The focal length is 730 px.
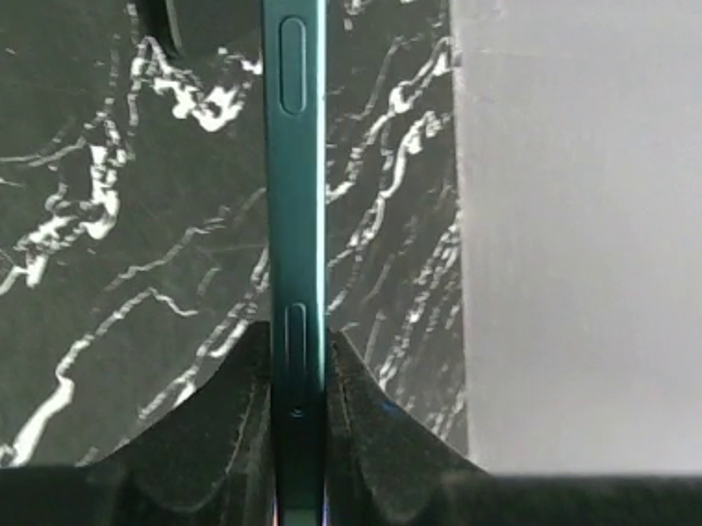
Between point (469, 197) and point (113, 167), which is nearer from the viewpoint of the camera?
point (113, 167)

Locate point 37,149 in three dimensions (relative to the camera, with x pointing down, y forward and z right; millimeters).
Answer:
(-34, 211, -94)

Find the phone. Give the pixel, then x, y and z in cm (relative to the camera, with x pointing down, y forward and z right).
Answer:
(295, 86), at (-2.3, 9.5, -0.7)

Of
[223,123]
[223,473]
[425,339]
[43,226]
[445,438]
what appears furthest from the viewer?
[445,438]

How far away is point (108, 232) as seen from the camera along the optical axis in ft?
0.802

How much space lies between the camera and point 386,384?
1.754ft

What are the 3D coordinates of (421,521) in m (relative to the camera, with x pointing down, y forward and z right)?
(0.015, 0.042, 0.004)

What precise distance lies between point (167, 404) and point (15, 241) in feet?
0.359

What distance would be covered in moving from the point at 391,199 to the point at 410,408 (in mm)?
207

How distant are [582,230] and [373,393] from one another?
519 mm

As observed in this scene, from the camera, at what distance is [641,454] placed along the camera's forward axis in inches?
29.04

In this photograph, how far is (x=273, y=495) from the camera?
11.6 centimetres

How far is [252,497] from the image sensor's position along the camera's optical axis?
8.7 centimetres

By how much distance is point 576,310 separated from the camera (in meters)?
0.647

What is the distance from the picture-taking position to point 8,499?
0.106ft

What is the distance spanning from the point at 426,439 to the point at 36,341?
0.174 m

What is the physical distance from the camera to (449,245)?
1.987 feet

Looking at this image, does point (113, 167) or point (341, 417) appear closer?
point (341, 417)
